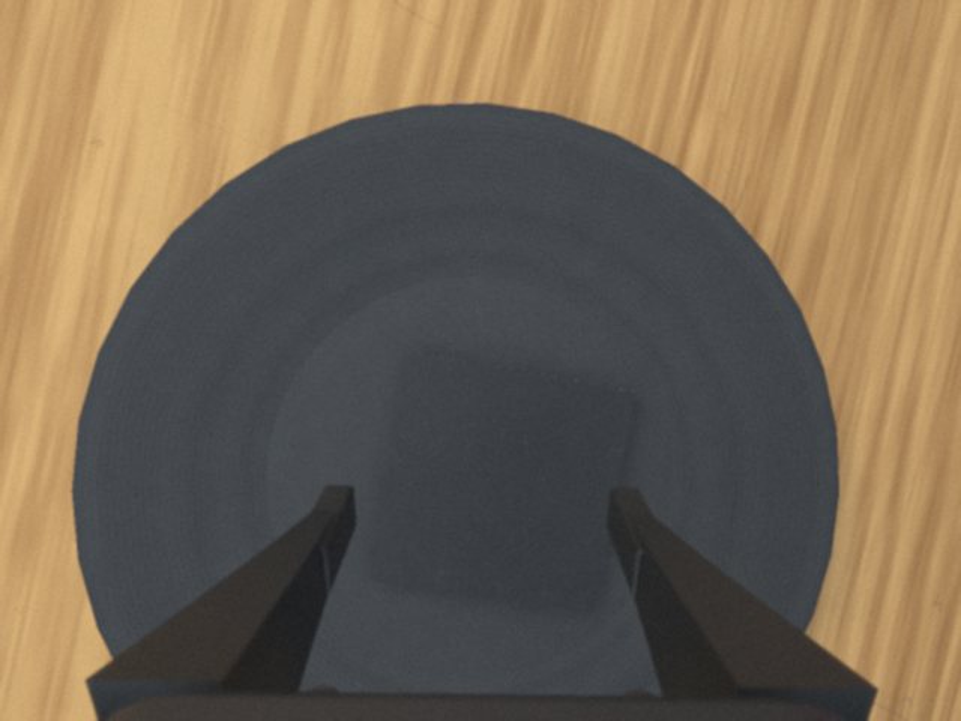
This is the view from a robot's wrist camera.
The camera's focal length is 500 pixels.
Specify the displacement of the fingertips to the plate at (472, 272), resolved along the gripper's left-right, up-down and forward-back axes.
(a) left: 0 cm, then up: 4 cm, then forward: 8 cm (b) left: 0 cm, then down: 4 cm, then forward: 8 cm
a
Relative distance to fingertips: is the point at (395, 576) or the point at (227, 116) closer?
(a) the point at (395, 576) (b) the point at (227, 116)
a
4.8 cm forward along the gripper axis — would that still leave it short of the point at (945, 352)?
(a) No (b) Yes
b
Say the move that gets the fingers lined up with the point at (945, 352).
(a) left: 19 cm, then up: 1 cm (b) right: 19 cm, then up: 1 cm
b
